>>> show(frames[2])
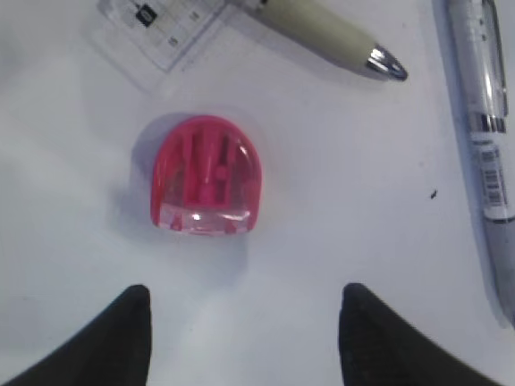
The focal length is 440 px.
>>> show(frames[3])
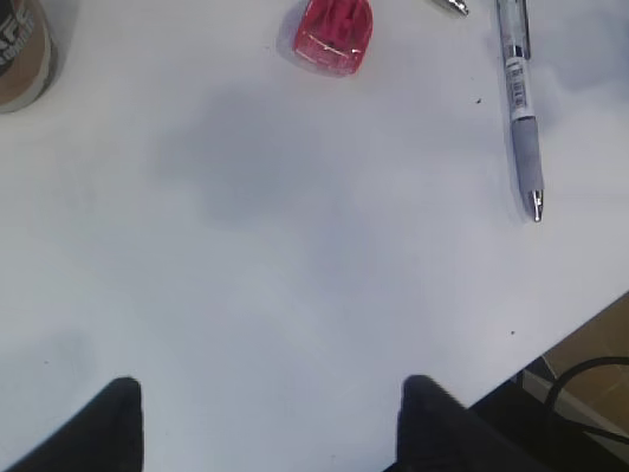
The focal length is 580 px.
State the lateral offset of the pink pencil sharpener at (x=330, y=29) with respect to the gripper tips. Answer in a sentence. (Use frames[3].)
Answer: Laterally, the pink pencil sharpener at (x=330, y=29) lies away from the gripper tips by 3.2 cm to the right.
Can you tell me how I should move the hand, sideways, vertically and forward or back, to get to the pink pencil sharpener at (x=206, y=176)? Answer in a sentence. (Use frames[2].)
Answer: The displacement from the fingertips to the pink pencil sharpener at (x=206, y=176) in the end-effector frame is 1.3 cm to the left, 2.8 cm up and 3.5 cm forward.
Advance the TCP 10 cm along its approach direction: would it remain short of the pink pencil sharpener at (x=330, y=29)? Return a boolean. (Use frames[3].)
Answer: True
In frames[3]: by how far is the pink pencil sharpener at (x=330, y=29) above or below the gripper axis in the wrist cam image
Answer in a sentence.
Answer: From the hand camera's perspective, the pink pencil sharpener at (x=330, y=29) is offset from the gripper centerline by 7.8 cm up.
